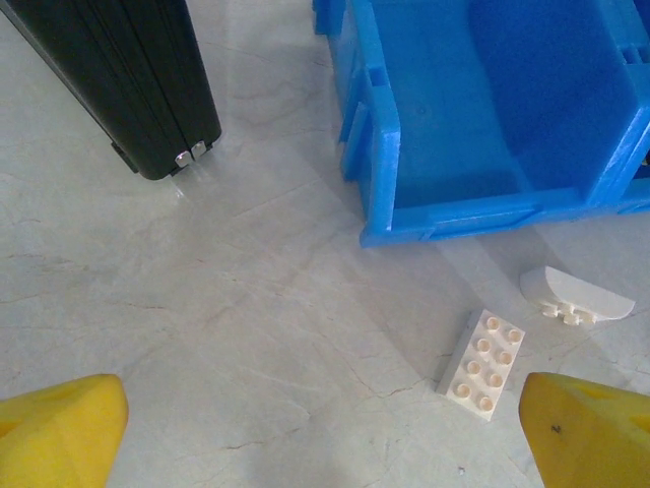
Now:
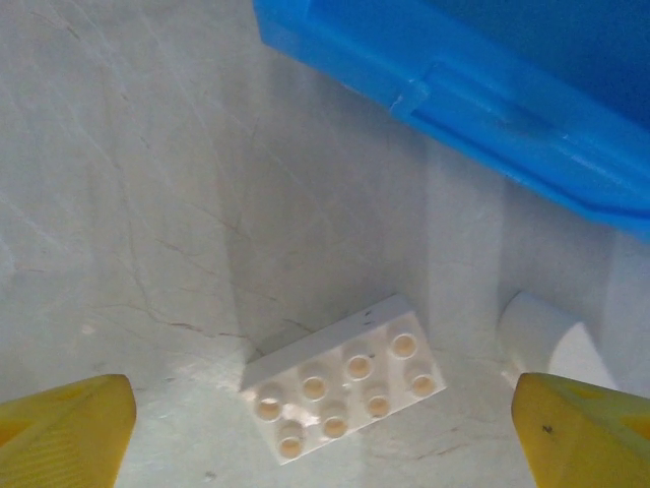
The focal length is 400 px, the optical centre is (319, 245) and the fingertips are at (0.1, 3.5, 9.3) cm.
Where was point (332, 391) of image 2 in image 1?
[482, 364]
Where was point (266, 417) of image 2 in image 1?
[465, 395]
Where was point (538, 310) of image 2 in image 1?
[532, 275]
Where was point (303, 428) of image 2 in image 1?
[484, 392]
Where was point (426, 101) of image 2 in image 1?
[435, 230]
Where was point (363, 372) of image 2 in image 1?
[487, 346]
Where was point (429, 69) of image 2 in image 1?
[431, 221]
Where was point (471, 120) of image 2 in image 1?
[451, 226]
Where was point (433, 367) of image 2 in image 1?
[512, 326]
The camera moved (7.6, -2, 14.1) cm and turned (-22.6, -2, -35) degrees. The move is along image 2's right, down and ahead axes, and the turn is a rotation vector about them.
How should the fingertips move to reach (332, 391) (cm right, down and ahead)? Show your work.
Match in image 1: (482, 364)
Lens distortion: small
Without the rotation = (482, 364) rotated by (22.6, 2, 35) degrees = (438, 283)
Parallax in y = 283 - 391 = -108 px
Pixels from centre = 283 - 245 = 38 px
Depth = (focal length * move down - pixels from centre * move ahead) / parallax = (400 * (-2) - 38 * 14.1) / (-108) = (-800 - 535.8) / (-108) = -1335.8 / (-108) = 12.4 cm
Right of the camera = (x - centre x) * depth / focal length = (332 - 319) * 12.4 / 400 = 0.4 cm
Down from the camera = (y - centre y) * depth / focal length = (391 - 245) * 12.4 / 400 = 4.5 cm
From the fingertips = (right, down, depth) - fingertips = (0.4, 4.5, 12.4) - (0.1, 3.5, 9.3) = (0.3, 1.0, 3.1) cm
Between the fingers? no
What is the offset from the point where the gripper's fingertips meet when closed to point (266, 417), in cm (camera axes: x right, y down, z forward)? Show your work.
Match in image 1: (465, 395)
Lens distortion: small
Without the rotation = (465, 395) rotated by (22.6, 2, 35) degrees = (407, 295)
Parallax in x = 407 - 266 = 141 px
Pixels from centre = 407 - 319 = 88 px
Depth = (focal length * move right - pixels from centre * move ahead) / parallax = (400 * 7.6 - 88 * 14.1) / 141 = (3040 - 1240.8) / 141 = 1799.2 / 141 = 12.8 cm
Right of the camera = (x - centre x) * depth / focal length = (266 - 319) * 12.8 / 400 = -1.7 cm
Down from the camera = (y - centre y) * depth / focal length = (417 - 245) * 12.8 / 400 = 5.5 cm
From the fingertips = (right, down, depth) - fingertips = (-1.7, 5.5, 12.8) - (0.1, 3.5, 9.3) = (-1.8, 2.0, 3.5) cm
Between the fingers? no
